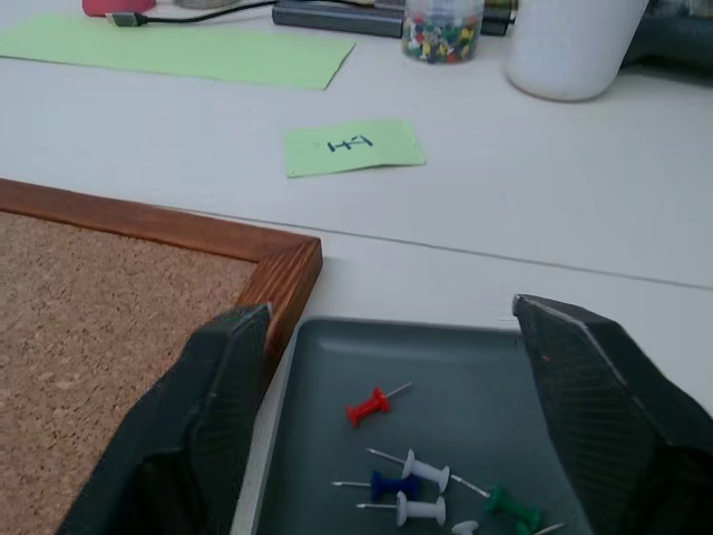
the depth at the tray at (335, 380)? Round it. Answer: 14 centimetres
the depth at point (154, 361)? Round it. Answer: 14 centimetres
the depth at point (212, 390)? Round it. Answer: 7 centimetres
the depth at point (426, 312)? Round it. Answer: 17 centimetres
